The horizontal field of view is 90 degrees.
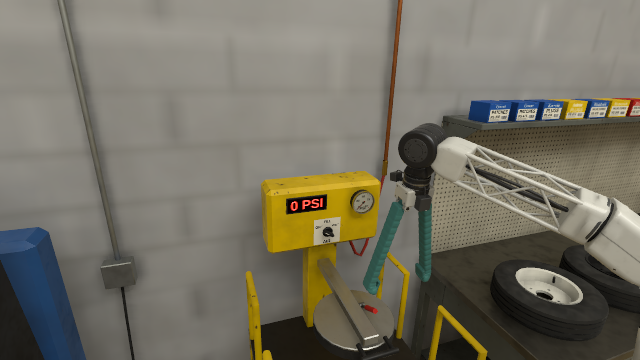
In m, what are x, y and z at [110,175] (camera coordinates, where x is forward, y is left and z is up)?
(1.122, 0.729, 0.016)

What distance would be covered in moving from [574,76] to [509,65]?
464 mm

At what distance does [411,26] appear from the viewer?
1.305 m

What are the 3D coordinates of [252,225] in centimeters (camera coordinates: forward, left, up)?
(136.1, 28.5, -19.2)

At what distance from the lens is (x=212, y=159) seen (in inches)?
47.95

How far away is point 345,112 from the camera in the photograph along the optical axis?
1333 mm

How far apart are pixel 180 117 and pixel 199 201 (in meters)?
0.327

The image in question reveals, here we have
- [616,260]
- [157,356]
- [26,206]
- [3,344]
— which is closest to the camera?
[616,260]

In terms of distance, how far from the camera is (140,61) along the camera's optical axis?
3.419 feet

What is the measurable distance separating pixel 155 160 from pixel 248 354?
1.045 meters

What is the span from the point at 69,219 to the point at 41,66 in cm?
50.5

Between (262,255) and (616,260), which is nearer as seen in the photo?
(616,260)

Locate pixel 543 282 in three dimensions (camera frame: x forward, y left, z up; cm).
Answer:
(143.6, -99.6, -45.7)

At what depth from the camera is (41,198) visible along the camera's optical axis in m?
1.076

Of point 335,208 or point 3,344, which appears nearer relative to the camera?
point 3,344

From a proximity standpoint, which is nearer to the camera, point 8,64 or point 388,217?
point 388,217

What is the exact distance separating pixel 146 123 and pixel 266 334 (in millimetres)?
948

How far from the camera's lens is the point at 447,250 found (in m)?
1.788

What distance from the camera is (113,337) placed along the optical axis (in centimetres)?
132.0

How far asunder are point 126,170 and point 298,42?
76.6 cm

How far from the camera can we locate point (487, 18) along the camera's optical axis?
1408mm

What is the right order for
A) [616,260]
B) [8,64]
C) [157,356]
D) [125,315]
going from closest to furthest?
[616,260] → [8,64] → [125,315] → [157,356]

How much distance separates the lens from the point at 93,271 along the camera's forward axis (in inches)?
47.57
